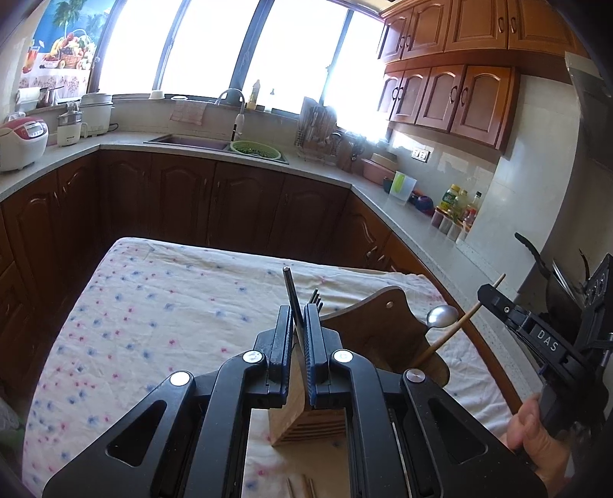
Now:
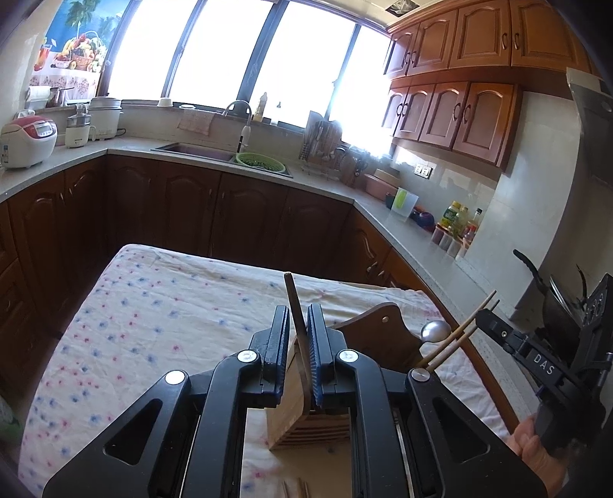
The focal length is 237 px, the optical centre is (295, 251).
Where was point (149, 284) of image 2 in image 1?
[144, 277]
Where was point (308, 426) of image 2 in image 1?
[311, 422]
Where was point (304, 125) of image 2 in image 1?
[298, 111]
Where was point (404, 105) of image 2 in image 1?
[400, 89]
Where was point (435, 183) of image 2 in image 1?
[432, 167]
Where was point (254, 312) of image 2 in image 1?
[253, 301]
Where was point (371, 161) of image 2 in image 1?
[367, 145]
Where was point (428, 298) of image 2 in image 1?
[430, 283]
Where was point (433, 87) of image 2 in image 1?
[428, 70]
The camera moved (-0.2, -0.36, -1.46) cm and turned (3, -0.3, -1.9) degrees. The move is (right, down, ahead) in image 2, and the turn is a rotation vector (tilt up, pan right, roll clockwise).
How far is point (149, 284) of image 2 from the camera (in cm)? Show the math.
In image 1: (144, 277)
Lens distortion: too large to triangulate
Depth by eye ≈ 35.2 cm
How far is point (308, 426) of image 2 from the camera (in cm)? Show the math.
In image 1: (311, 422)
Lens distortion: too large to triangulate
Depth by eye ≈ 15.2 cm
